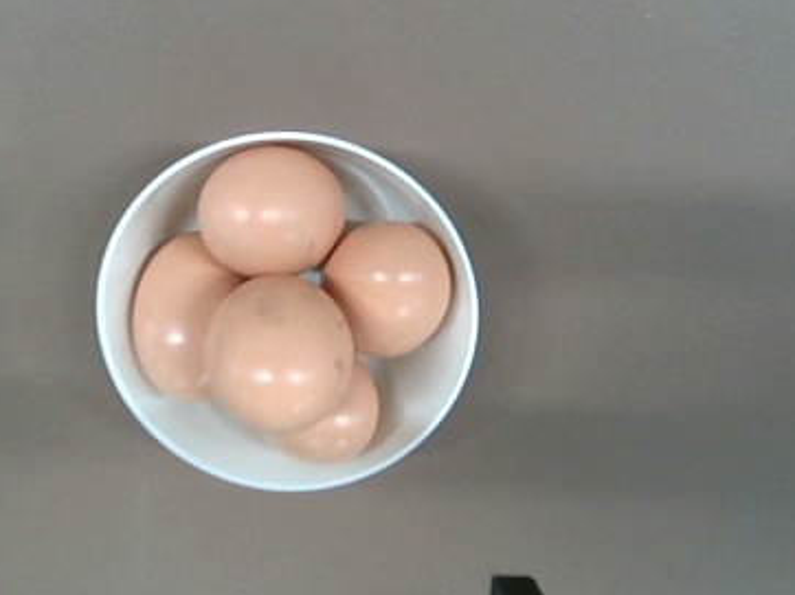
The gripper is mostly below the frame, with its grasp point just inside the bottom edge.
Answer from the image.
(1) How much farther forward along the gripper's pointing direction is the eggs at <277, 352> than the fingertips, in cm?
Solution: 7.0 cm
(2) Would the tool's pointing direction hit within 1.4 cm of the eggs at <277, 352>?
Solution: no
